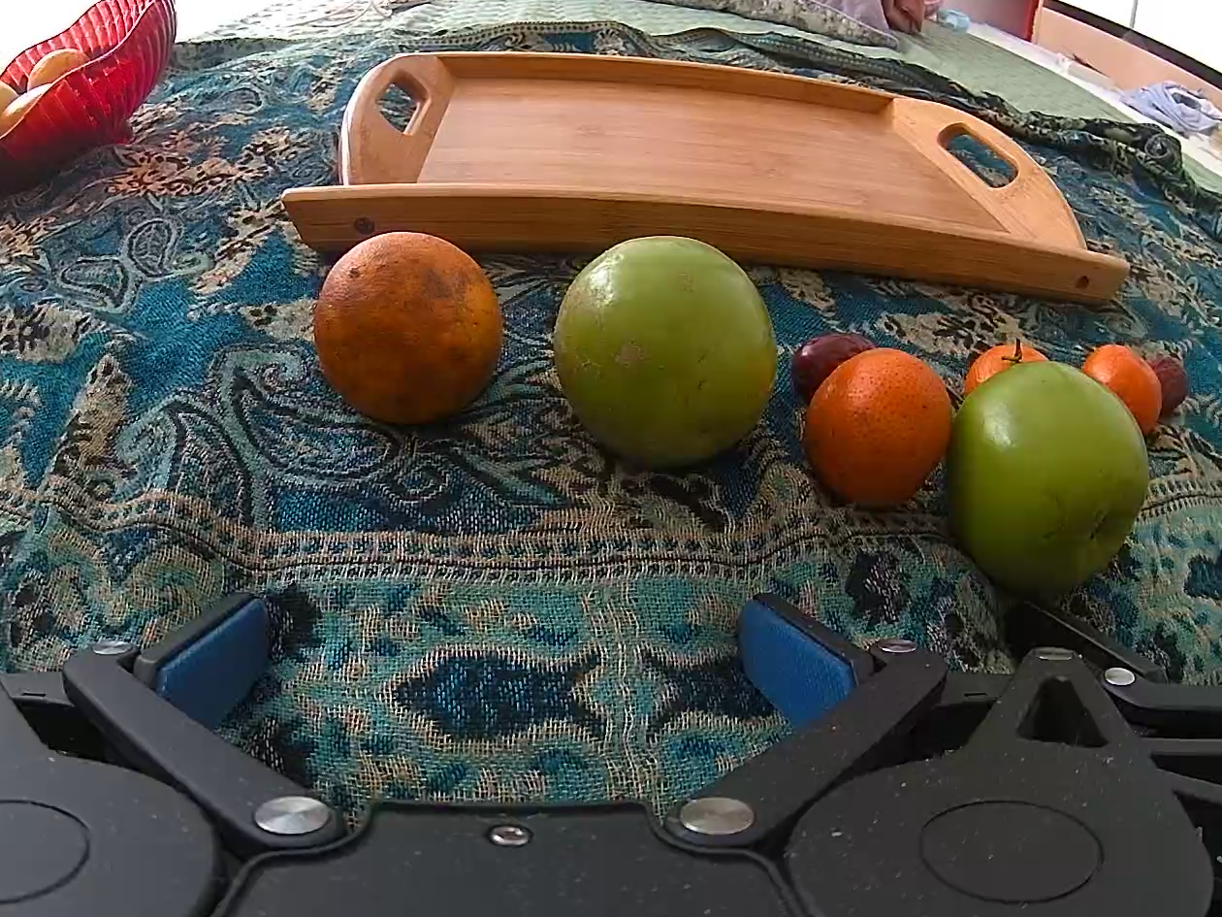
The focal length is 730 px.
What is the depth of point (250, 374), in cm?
20.7
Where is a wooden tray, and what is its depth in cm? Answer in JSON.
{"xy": [520, 153], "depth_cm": 33.1}
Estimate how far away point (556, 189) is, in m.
0.25
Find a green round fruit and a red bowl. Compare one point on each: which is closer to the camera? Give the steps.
Green round fruit: pixel (665, 342), depth ≈ 16.3 cm
Red bowl: pixel (46, 131), depth ≈ 33.6 cm
Compare the depths: 16.3 < 33.6
Closer to the camera: green round fruit
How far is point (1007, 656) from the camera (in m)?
0.14
